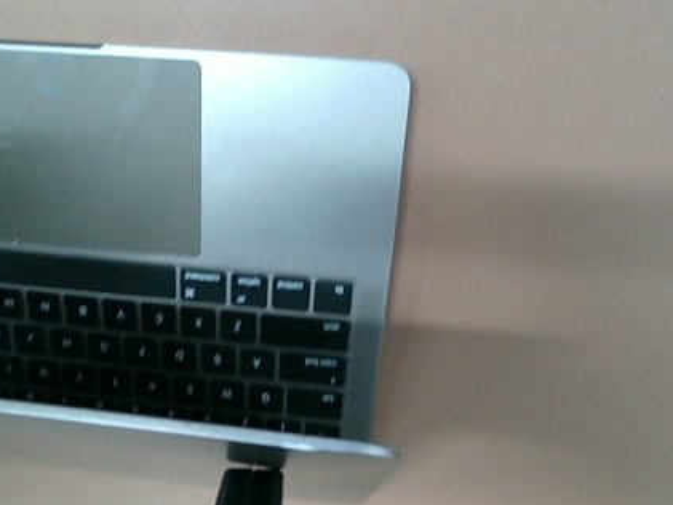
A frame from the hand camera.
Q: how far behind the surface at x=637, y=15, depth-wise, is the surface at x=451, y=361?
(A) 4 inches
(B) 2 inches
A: (B)
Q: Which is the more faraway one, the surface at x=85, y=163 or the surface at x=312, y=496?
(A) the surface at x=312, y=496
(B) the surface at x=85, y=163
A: (A)
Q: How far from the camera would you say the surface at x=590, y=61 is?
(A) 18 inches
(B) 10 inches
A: (B)
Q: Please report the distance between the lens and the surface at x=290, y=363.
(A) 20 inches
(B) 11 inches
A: (B)
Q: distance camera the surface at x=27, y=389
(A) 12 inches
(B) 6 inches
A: (A)
